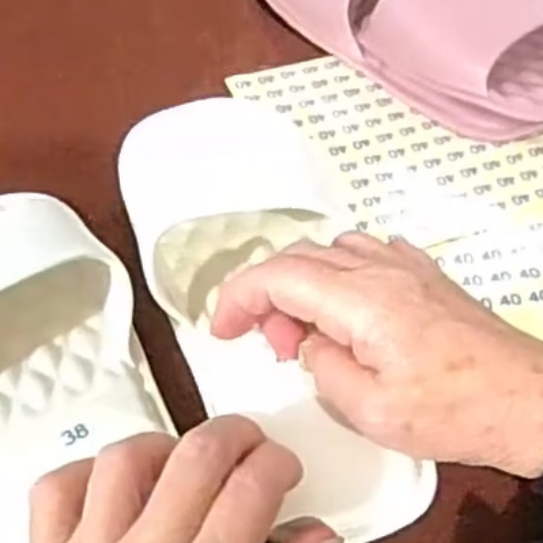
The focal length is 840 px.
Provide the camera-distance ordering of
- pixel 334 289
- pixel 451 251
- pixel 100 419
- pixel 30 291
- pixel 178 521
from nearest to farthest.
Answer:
pixel 178 521 → pixel 334 289 → pixel 100 419 → pixel 30 291 → pixel 451 251

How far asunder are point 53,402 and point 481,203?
0.228 meters

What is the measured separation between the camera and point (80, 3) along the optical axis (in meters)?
0.562

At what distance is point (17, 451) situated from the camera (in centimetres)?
32.4

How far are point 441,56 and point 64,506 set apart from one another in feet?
0.971

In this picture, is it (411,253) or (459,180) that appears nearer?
(411,253)

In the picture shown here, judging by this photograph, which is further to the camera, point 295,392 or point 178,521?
point 295,392

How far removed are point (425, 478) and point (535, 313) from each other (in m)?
0.105

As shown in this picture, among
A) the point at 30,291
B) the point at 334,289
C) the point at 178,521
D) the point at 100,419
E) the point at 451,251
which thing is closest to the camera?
the point at 178,521

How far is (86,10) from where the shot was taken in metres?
0.557

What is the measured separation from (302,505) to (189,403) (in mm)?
67

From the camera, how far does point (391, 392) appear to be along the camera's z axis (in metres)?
0.289

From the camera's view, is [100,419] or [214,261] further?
[214,261]

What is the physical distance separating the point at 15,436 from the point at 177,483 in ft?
0.301

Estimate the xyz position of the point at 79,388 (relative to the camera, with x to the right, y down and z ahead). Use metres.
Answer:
(-0.077, 0.047, 0.342)

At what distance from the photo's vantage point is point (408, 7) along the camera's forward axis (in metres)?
0.457

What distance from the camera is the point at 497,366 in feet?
0.916

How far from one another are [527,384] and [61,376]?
183mm

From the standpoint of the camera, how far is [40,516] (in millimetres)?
278

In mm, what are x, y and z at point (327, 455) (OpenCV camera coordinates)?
(21, 70, 321)

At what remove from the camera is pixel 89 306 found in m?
0.371

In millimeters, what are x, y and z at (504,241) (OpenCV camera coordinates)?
(114, -15, 407)

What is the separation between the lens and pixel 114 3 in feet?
1.847
